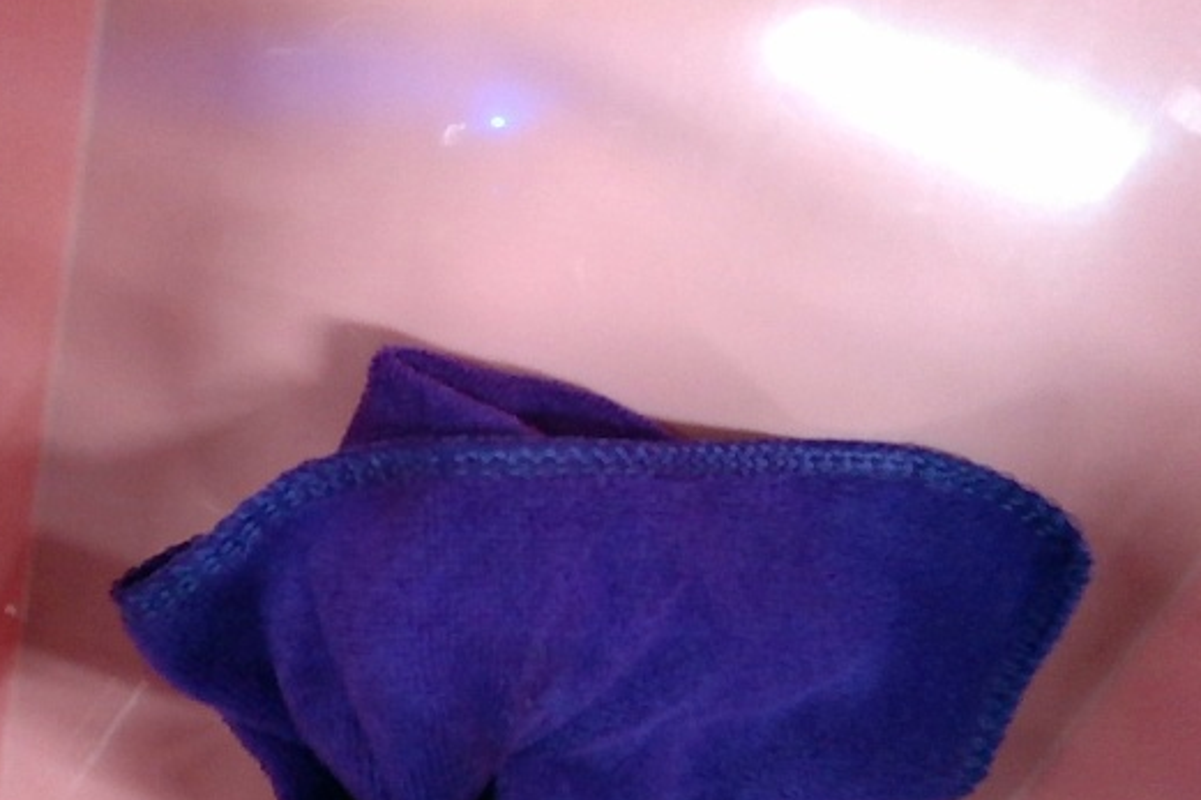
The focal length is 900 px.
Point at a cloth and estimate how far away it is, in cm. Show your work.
Location: (667, 621)
Edge pixels: (256, 757), (944, 454)
Span in pixels = √((944 − 256)² + (757 − 454)²) = 752 px
Real span ≈ 13.5 cm
Distance from the camera = focal length × real span / span in pixels = 900 × 13.5 / 752 = 16.2 cm
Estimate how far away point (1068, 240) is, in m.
0.147
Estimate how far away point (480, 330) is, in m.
0.156
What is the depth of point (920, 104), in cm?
13.9
